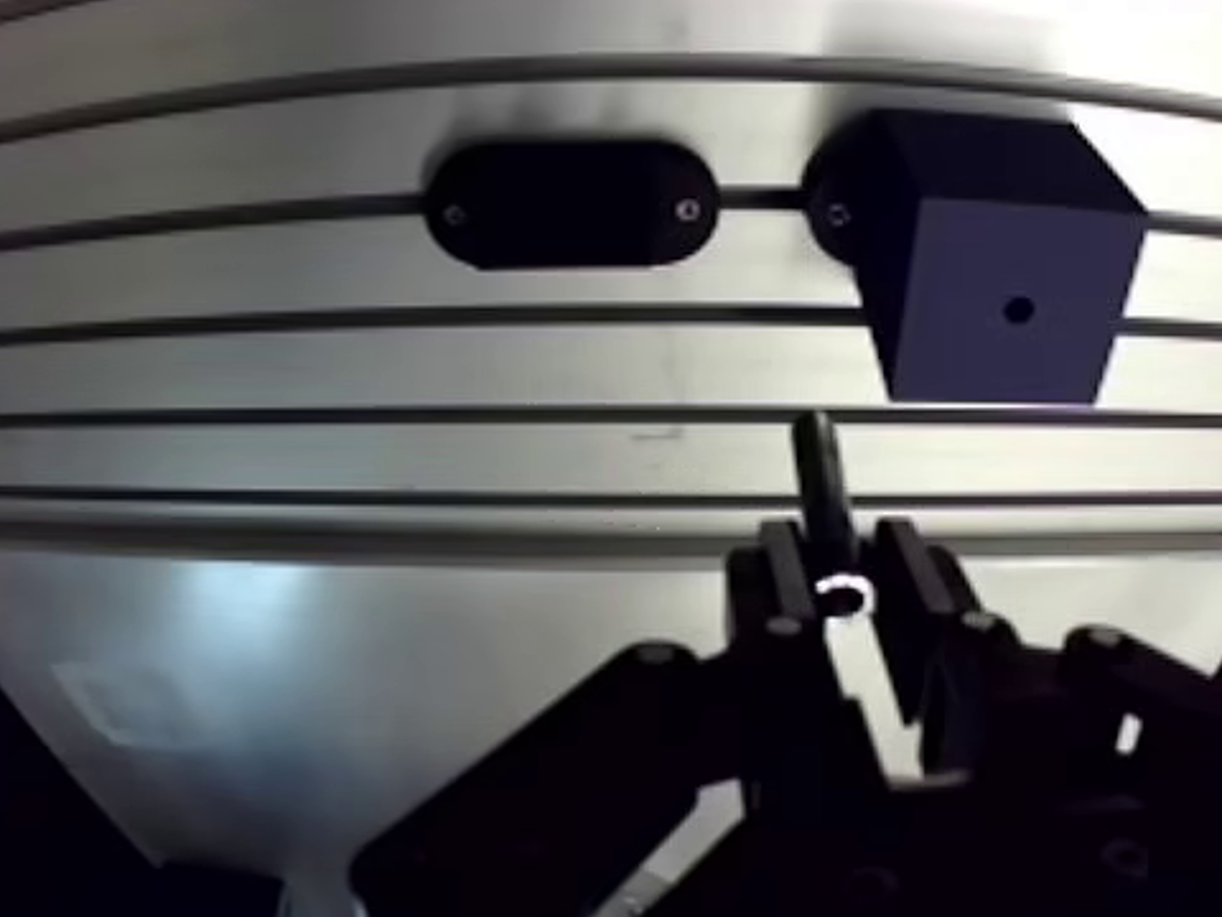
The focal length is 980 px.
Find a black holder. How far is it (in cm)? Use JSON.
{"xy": [568, 199], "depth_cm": 32.5}
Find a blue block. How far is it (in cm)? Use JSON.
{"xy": [994, 250], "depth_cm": 27.3}
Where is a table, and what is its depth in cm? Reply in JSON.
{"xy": [227, 663], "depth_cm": 51.6}
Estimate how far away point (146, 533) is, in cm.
46.0
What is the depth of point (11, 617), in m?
0.50
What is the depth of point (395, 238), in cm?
35.2
